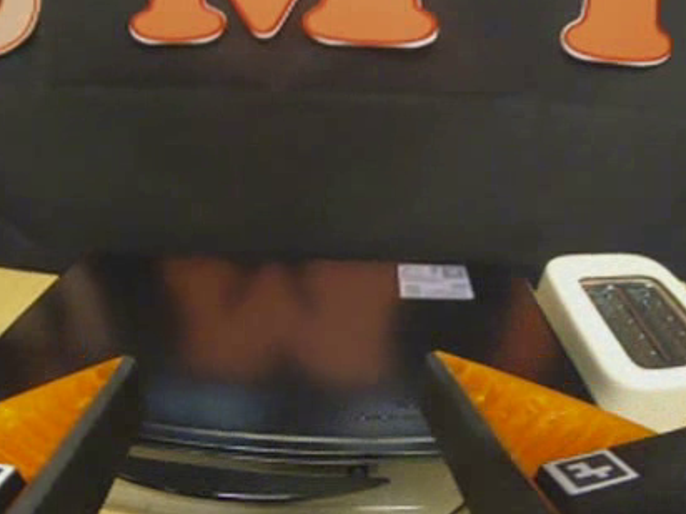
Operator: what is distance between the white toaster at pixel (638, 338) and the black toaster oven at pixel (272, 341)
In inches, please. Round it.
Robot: About 11 inches.
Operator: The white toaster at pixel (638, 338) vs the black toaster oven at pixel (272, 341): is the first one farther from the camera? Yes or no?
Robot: Yes.
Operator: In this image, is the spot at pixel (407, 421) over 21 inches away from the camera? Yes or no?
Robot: No.
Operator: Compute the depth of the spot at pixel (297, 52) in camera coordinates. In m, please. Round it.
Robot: About 0.58 meters.
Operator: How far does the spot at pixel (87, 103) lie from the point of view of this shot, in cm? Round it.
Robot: About 62 centimeters.
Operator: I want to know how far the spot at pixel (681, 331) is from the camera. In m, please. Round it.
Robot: About 0.38 meters.
